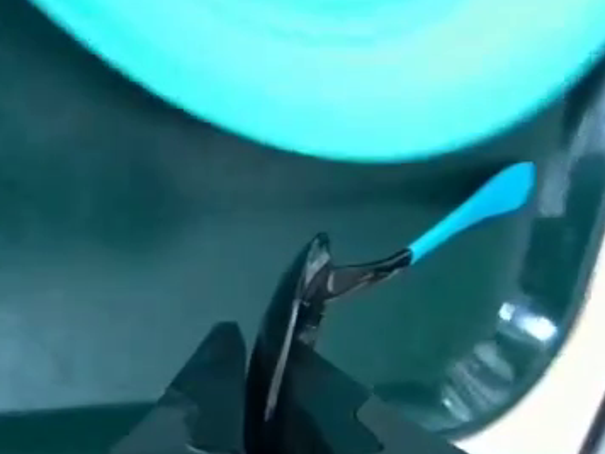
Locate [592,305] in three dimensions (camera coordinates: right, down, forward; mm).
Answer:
(147, 41, 306)

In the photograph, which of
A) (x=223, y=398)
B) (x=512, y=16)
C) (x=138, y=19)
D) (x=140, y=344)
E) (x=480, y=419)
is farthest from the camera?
(x=480, y=419)

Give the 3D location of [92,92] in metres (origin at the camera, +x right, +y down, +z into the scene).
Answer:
(-0.057, -0.036, 0.144)

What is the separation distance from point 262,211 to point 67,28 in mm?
81

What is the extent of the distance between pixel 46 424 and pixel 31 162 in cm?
7.7

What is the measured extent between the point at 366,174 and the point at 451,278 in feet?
0.218

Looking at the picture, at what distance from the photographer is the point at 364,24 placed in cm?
17.7

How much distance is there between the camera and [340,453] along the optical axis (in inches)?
2.40

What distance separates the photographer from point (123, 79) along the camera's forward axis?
147 mm

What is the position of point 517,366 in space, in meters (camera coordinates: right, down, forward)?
(0.099, 0.066, 0.272)

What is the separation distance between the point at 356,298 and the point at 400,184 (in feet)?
0.147

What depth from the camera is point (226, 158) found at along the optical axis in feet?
0.559

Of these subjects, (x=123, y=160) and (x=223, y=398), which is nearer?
(x=223, y=398)

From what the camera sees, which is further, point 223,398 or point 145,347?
point 145,347

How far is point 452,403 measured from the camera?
25.3 cm

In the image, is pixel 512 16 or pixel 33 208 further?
pixel 512 16

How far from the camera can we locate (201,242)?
17.1 cm

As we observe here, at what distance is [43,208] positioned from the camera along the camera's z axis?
14.2cm

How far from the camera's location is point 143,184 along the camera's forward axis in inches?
6.17

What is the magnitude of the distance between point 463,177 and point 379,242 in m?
0.044

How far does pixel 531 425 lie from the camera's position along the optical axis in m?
0.301

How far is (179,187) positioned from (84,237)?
0.032 meters

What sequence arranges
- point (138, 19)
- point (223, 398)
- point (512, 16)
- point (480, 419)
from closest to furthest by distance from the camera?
point (223, 398) < point (138, 19) < point (512, 16) < point (480, 419)
